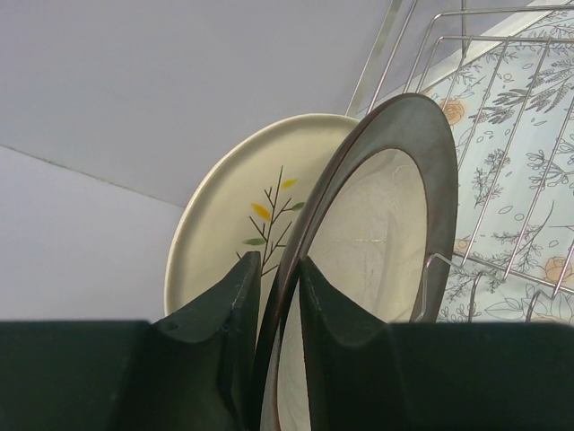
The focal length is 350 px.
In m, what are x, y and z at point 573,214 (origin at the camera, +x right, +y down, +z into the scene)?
(0.228, -0.004, 0.269)

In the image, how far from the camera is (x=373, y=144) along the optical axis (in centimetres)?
17.3

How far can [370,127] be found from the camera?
156 mm

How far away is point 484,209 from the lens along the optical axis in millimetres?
298

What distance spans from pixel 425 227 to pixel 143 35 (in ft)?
0.805

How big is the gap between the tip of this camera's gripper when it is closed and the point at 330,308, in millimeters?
64

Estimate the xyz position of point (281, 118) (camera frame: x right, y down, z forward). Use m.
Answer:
(0.001, -0.106, 0.372)

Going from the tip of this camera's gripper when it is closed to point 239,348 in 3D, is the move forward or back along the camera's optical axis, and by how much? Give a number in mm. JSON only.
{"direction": "back", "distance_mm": 79}

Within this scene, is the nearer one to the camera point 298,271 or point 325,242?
point 298,271

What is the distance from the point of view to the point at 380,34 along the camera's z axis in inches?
12.16

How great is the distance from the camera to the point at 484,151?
12.21 inches

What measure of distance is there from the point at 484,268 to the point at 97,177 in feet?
1.232

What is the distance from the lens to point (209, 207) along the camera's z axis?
0.210 metres

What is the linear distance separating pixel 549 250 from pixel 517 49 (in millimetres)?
184

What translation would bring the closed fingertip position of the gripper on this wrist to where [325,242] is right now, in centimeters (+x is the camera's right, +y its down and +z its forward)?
(2.3, -0.6, 2.3)

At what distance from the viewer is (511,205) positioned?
291 millimetres

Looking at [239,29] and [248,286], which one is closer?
[248,286]

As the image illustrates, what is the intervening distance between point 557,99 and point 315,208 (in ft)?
0.950

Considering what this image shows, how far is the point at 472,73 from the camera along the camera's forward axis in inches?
13.03

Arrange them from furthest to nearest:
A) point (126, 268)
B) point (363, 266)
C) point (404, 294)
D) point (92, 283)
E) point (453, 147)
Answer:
point (126, 268)
point (92, 283)
point (404, 294)
point (453, 147)
point (363, 266)

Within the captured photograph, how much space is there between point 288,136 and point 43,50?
0.181m

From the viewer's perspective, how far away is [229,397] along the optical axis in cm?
6.1

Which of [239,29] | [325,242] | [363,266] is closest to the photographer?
[325,242]

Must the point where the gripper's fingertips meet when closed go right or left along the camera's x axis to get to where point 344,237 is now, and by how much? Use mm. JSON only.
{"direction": "right", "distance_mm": 36}

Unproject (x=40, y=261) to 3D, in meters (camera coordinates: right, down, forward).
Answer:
(-0.187, 0.034, 0.272)

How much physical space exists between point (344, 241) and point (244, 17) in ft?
0.634

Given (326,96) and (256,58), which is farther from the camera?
(326,96)
